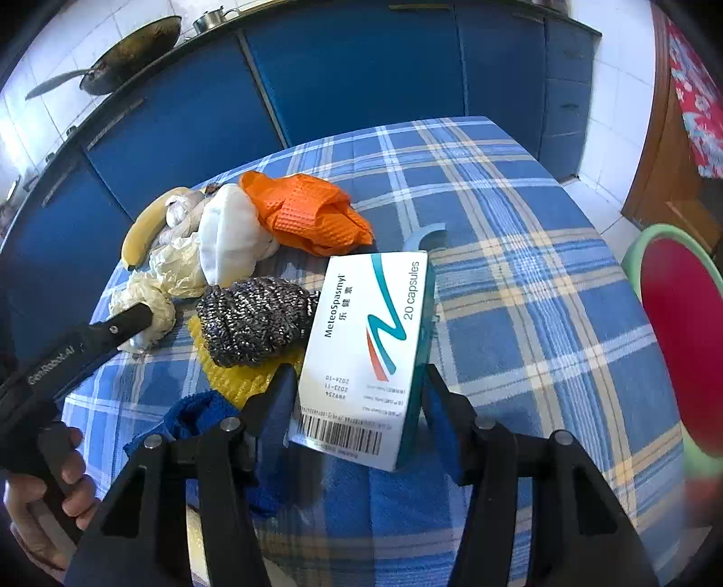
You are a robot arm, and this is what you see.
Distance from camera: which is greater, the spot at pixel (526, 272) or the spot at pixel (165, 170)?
the spot at pixel (165, 170)
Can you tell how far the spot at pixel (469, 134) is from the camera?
10.1 in
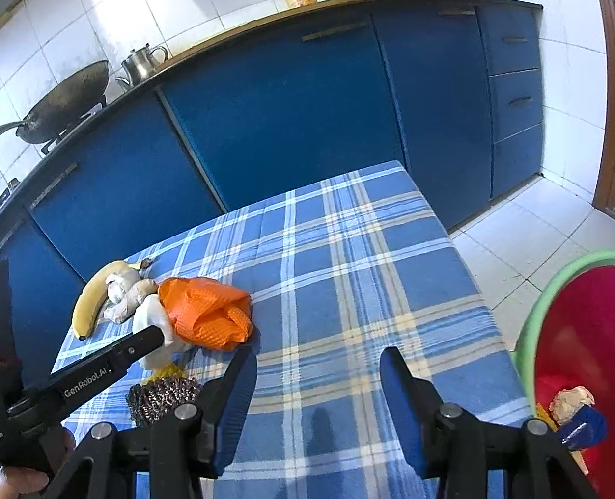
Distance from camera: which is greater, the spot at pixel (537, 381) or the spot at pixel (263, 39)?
the spot at pixel (263, 39)
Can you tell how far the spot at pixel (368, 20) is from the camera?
20.2 in
